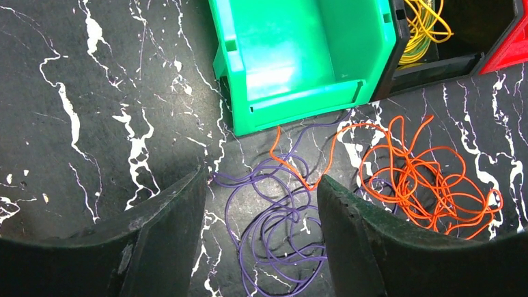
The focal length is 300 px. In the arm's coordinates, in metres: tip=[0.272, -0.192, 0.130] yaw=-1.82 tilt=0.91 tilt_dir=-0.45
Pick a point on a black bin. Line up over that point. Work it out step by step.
Black bin: at (478, 24)
Going straight down, the gripper lands at: (229, 164)
Gap right in the picture ≈ 0.213 m
Gap up in the picture ≈ 0.123 m
Picture right, in the arm's axes = (cos(yaw), sin(yaw)) = (cos(-1.82), sin(-1.82)) = (-0.247, -0.969)
Picture up, in the arm's axes = (-sin(yaw), cos(yaw)) = (0.969, -0.247)
Move = gap right * picture right + gap up * picture up = 0.213 * (-0.247, -0.969) + 0.123 * (0.969, -0.247) = (0.067, -0.237) m
New position = tip + move = (0.272, -0.192) + (0.067, -0.237) = (0.339, -0.429) m
Distance to move = sqrt(0.067^2 + (-0.237)^2) = 0.246 m
Lined up already (within 0.02 m)? 0.246 >= 0.02, so no
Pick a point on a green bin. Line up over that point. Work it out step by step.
Green bin: at (300, 38)
Going straight down, the gripper lands at: (229, 164)
Gap right in the picture ≈ 0.064 m
Gap up in the picture ≈ 0.114 m
Picture right, in the arm's axes = (cos(yaw), sin(yaw)) = (cos(-1.82), sin(-1.82)) = (-0.247, -0.969)
Picture up, in the arm's axes = (-sin(yaw), cos(yaw)) = (0.969, -0.247)
Move = gap right * picture right + gap up * picture up = 0.064 * (-0.247, -0.969) + 0.114 * (0.969, -0.247) = (0.095, -0.090) m
New position = tip + move = (0.272, -0.192) + (0.095, -0.090) = (0.367, -0.282) m
Distance to move = sqrt(0.095^2 + (-0.090)^2) = 0.131 m
Lined up already (within 0.02 m)? 0.131 >= 0.02, so no
